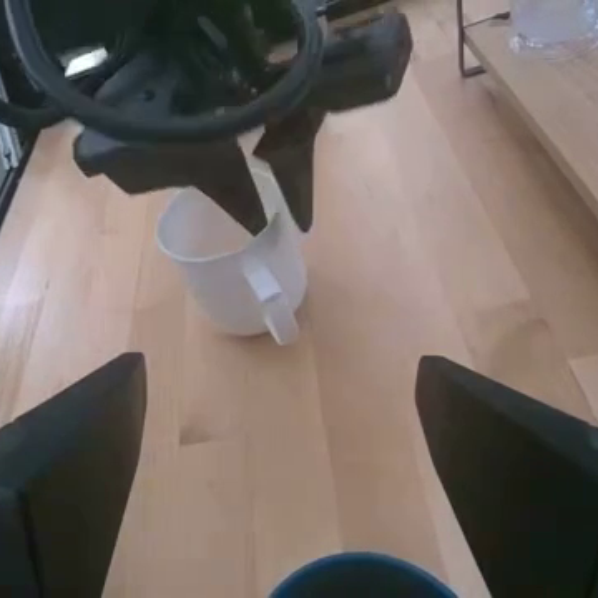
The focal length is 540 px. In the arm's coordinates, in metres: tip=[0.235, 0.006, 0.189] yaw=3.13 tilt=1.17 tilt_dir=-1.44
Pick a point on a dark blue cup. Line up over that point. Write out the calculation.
Dark blue cup: at (349, 573)
Where the gripper would land: (364, 550)
Error right in the picture ≈ -0.007 m
Error up in the picture ≈ -0.003 m
Picture right, in the arm's axes = (cos(yaw), sin(yaw)) = (cos(3.13), sin(3.13)) = (-1.000, 0.012)
Picture up, in the arm's axes = (-sin(yaw), cos(yaw)) = (-0.012, -1.000)
Move = error right · picture right + error up · picture up = -0.007 · (-1.000, 0.012) + (-0.003) · (-0.012, -1.000) = (0.007, 0.003) m
Target = tip + move = (0.235, 0.006) + (0.007, 0.003) = (0.242, 0.009) m
Length of the move = √(0.007² + 0.003²) = 0.008 m
Lined up already (within 0.02 m)? 0.008 < 0.02, so yes
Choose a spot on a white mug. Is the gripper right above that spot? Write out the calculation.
White mug: at (243, 268)
Where the gripper would land: (364, 550)
Error right in the picture ≈ -0.048 m
Error up in the picture ≈ 0.180 m
Picture right, in the arm's axes = (cos(yaw), sin(yaw)) = (cos(3.13), sin(3.13)) = (-1.000, 0.012)
Picture up, in the arm's axes = (-sin(yaw), cos(yaw)) = (-0.012, -1.000)
Move = error right · picture right + error up · picture up = -0.048 · (-1.000, 0.012) + 0.180 · (-0.012, -1.000) = (0.046, -0.181) m
Target = tip + move = (0.235, 0.006) + (0.046, -0.181) = (0.281, -0.175) m
Length of the move = √(0.046² + (-0.181)²) = 0.187 m
Lined up (within 0.02 m)? 0.187 ≥ 0.02, so no
